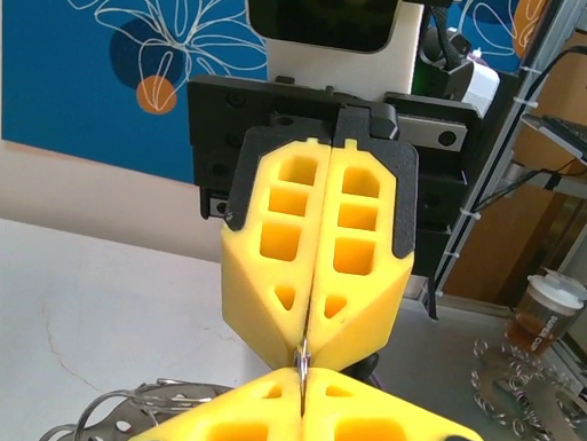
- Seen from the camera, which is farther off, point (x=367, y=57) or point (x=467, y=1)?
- point (x=467, y=1)
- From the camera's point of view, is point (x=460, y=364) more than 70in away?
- nope
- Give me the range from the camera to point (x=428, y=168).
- 6.5in
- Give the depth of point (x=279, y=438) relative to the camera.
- 2.6in
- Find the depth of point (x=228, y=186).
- 6.8in
